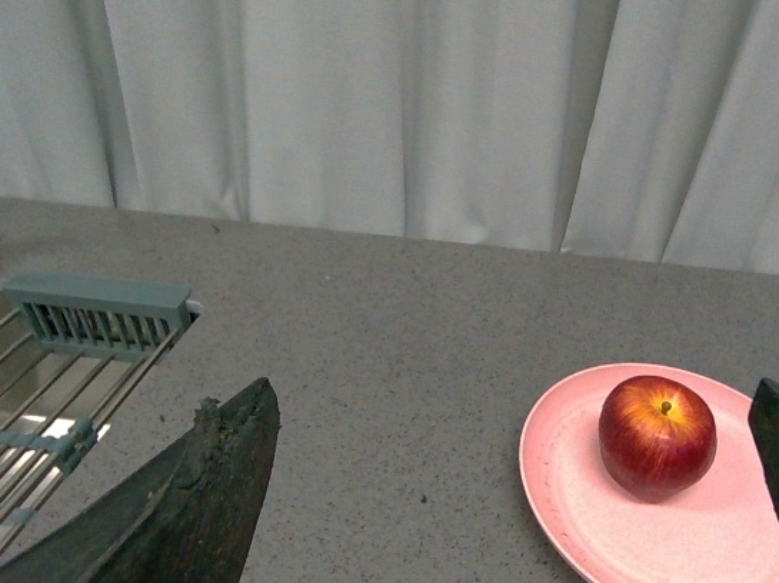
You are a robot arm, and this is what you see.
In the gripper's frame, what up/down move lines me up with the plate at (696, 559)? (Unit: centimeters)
Down 27.4 centimeters.
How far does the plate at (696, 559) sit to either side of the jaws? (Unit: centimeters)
Right 14.9 centimeters.
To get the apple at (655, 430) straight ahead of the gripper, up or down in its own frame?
Down.
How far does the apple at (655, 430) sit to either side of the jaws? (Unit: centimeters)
Right 12.1 centimeters.
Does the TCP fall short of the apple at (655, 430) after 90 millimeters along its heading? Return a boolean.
True
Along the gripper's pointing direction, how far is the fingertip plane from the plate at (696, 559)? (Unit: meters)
0.157 meters.
